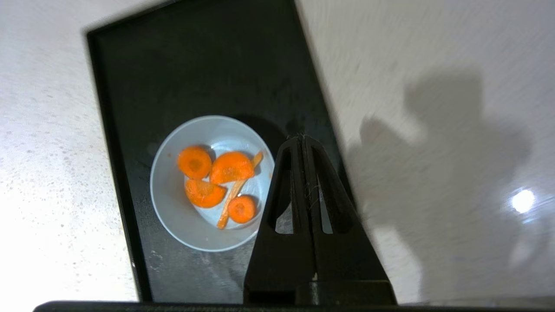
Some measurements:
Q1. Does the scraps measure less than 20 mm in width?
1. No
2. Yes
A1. 1

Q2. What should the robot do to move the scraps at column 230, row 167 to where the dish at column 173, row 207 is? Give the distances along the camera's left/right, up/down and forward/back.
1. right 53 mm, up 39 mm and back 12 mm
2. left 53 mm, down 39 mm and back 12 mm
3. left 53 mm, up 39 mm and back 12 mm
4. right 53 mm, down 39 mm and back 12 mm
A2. 2

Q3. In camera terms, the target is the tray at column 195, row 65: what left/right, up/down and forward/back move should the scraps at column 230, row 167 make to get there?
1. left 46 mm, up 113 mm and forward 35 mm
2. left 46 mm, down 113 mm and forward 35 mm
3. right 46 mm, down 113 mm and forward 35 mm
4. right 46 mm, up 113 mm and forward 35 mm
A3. 1

